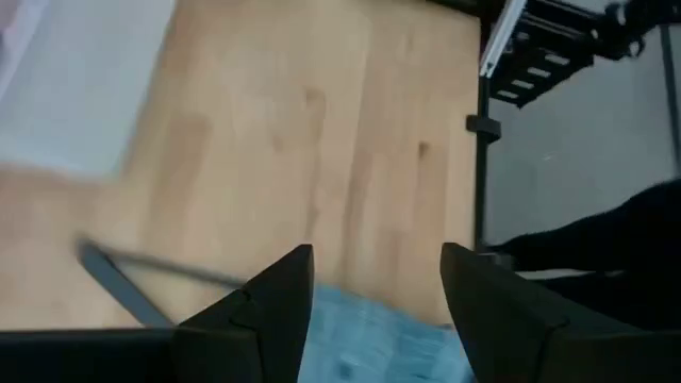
Fingertips: closer than 0.1 m to the teal cloth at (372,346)?
=> nope
